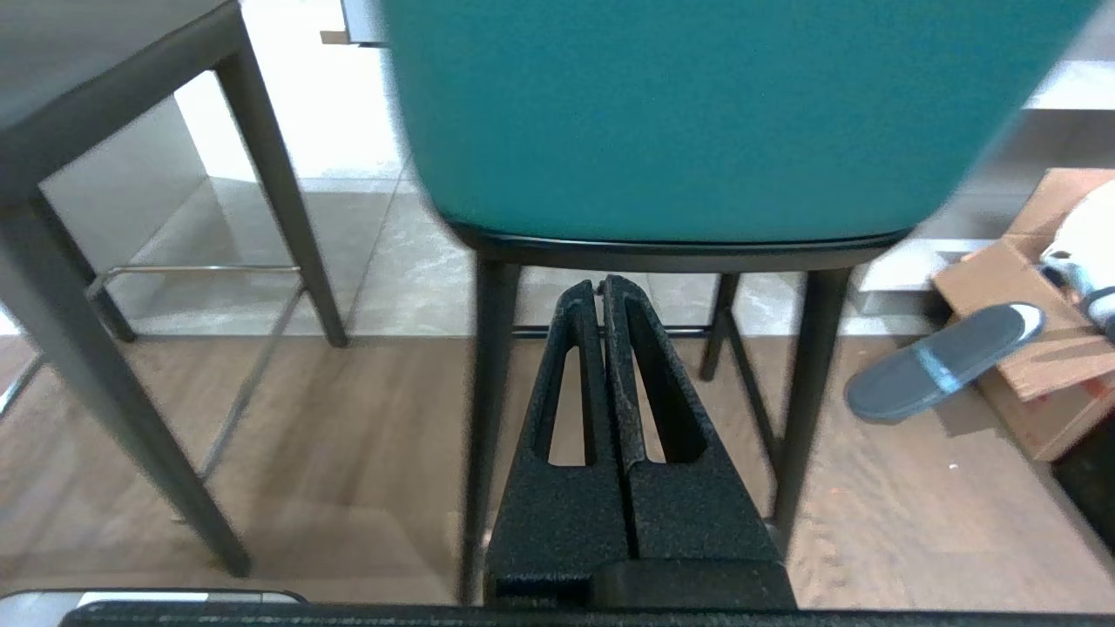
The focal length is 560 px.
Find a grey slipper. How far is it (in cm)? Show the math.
Position in the image: (941, 361)
Edges: (932, 333), (960, 389)
Size in pixels = √((960 − 932)² + (389 − 333)²) = 63 px
Actual size ≈ 9.9 cm
Distance from the camera = focal length × actual size / size in pixels = 560 × 9.9 / 63 = 88.0 cm
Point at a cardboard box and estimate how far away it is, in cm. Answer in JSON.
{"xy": [1037, 348], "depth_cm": 81.5}
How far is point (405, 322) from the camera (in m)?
1.08
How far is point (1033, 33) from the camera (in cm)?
25.2
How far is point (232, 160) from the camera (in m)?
1.50
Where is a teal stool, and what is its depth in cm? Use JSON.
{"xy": [697, 114], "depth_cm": 26.9}
